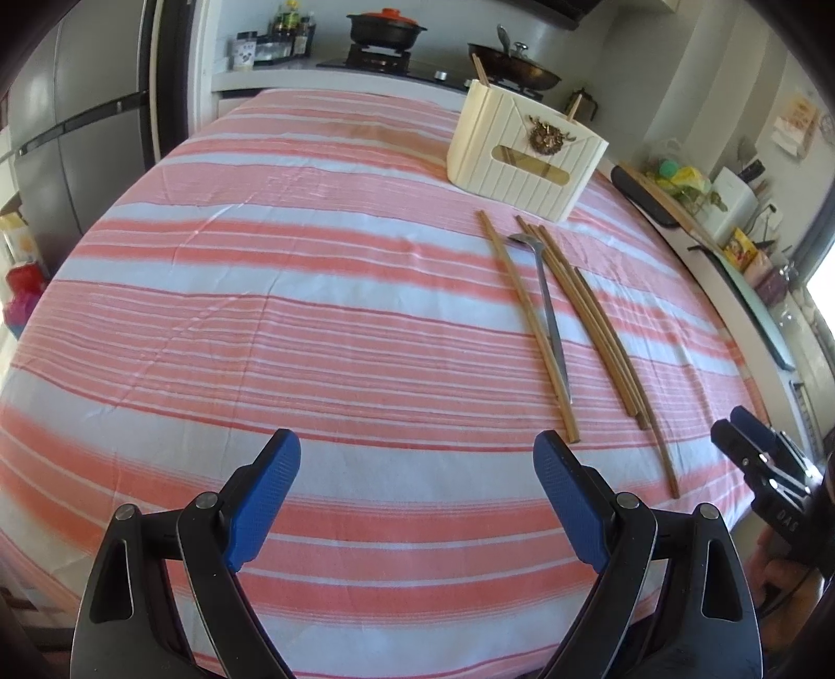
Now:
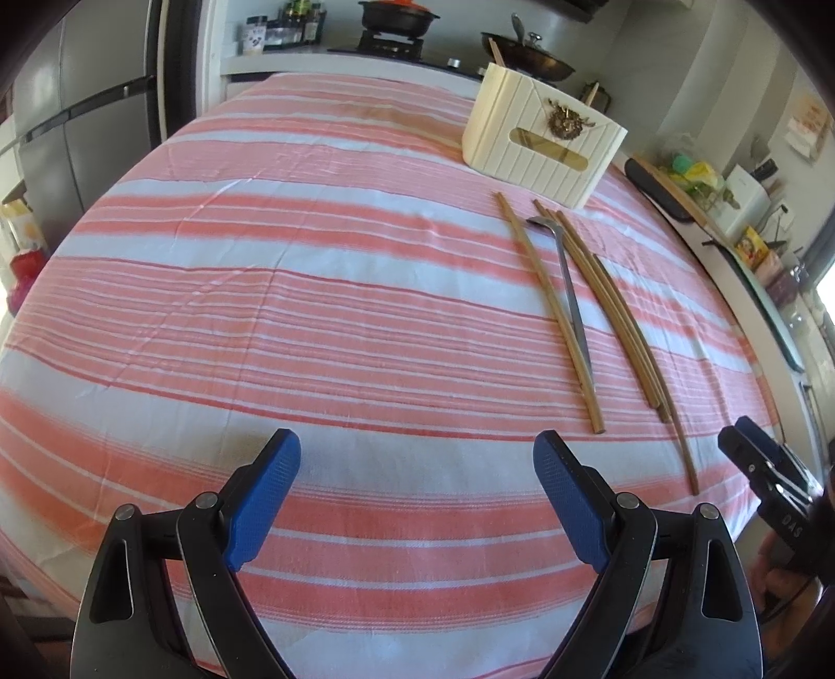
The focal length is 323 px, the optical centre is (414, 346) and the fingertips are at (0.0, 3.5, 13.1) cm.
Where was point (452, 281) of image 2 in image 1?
[434, 303]
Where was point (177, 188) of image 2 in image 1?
[173, 213]
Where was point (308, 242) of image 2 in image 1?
[298, 268]
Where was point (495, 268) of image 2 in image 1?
[476, 287]
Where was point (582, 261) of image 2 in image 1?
[562, 275]
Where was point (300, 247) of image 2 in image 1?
[292, 273]
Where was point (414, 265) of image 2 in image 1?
[398, 288]
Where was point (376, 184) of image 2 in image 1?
[363, 207]
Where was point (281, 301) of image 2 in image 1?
[274, 327]
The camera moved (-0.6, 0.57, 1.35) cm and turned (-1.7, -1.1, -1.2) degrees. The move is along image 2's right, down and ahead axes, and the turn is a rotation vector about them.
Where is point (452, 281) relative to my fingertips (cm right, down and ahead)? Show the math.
In image 1: (434, 303)
Lens distortion: small
With the camera's turn undone = (434, 303) rotated by (1.7, 1.1, 1.2) degrees = (441, 294)
Disparity in y = 294 - 281 = 13 px
Pixels from centre = 294 - 346 = -52 px
Depth = (focal length · move down - pixels from centre · move ahead) / disparity = (323 · 0.57 - (-52) · 1.35) / 13 = (184.11 - (-70.2)) / 13 = 254.31 / 13 = 19.6 cm
Right of the camera = (x - centre x) · depth / focal length = (452 - 414) · 19.6 / 323 = 2.3 cm
Down from the camera = (y - centre y) · depth / focal length = (281 - 346) · 19.6 / 323 = -3.9 cm
Offset = (right, down, depth) - fingertips = (2.3, -3.9, 19.6) - (0.0, 3.5, 13.1) = (2.3, -7.4, 6.5) cm
If I closed now, would that point be between the fingertips? no
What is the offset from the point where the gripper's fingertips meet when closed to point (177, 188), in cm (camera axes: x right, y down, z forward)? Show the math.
In image 1: (173, 213)
Lens distortion: too large to triangulate
Estimated depth ≈ 18.9 cm
Right of the camera ≈ -19.6 cm
Down from the camera ≈ -13.0 cm
Offset = (right, down, depth) - fingertips = (-19.6, -13.0, 18.9) - (0.0, 3.5, 13.1) = (-19.6, -16.5, 5.8) cm
If I closed now, would that point be between the fingertips? no
